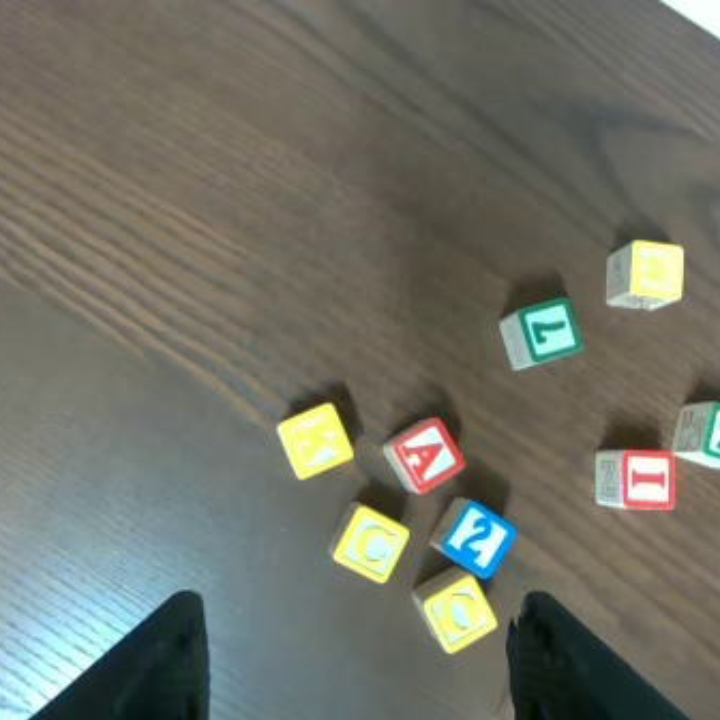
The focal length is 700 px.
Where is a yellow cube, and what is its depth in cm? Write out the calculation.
Location: (313, 436)
Endpoints: (288, 452), (343, 429)
Span in the image = √((343 - 288)² + (452 - 429)²) = 60 px
Physical span ≈ 3.0 cm
Depth = focal length × physical span / span in the image = 700 × 3.0 / 60 = 35.0 cm
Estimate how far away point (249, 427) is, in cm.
37.5
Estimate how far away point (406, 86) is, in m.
0.405
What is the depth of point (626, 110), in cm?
42.1
